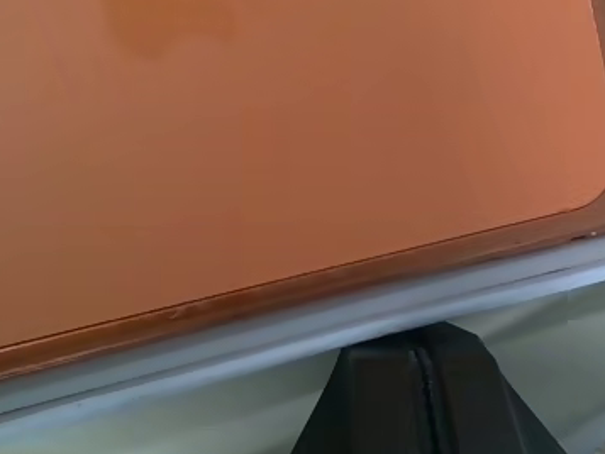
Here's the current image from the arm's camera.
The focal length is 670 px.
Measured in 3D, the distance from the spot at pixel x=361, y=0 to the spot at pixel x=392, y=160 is 1.9 centimeters.
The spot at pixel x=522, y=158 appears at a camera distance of 8.4 centimeters.
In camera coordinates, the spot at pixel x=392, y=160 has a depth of 8.0 centimeters.
